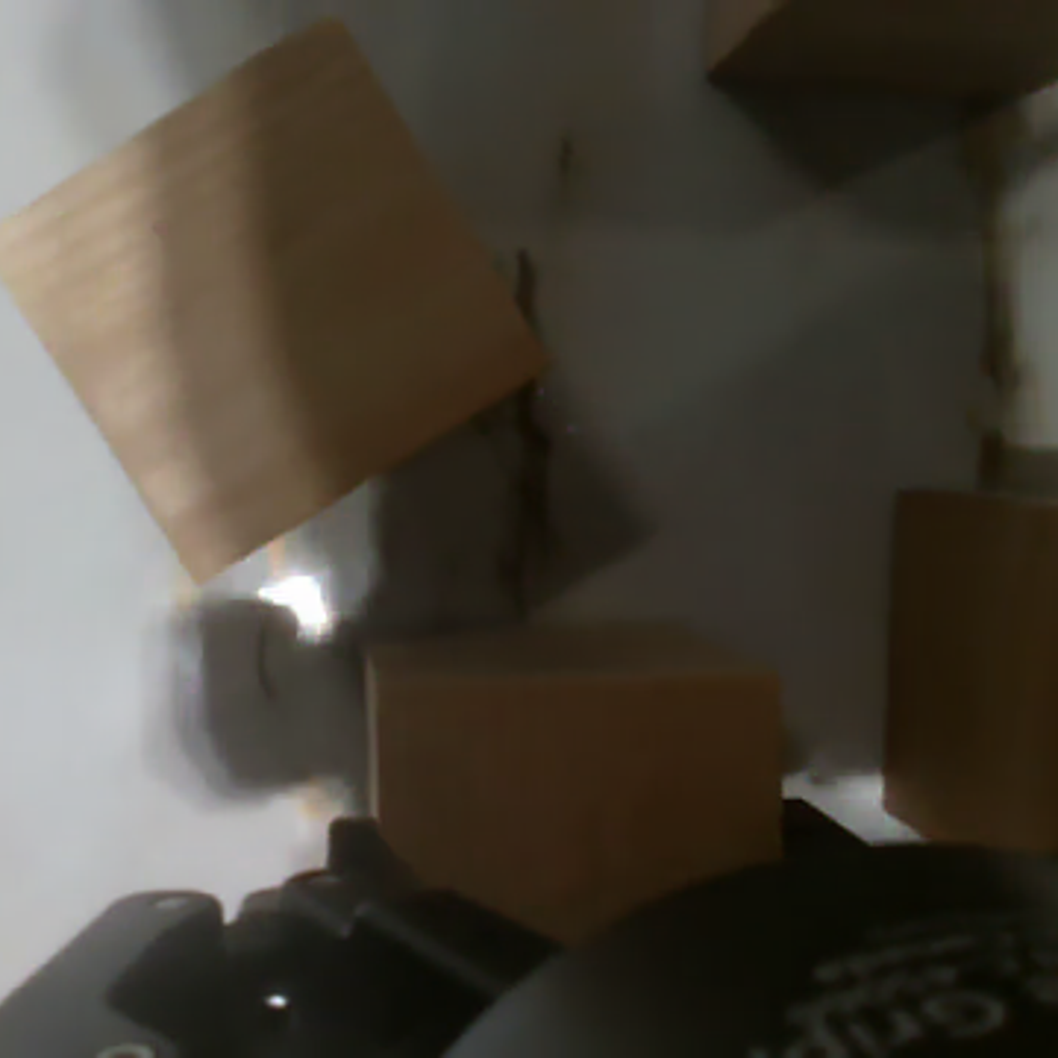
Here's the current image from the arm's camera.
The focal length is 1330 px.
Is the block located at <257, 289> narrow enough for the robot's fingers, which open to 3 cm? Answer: no
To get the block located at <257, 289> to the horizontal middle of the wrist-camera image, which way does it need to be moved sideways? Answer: right
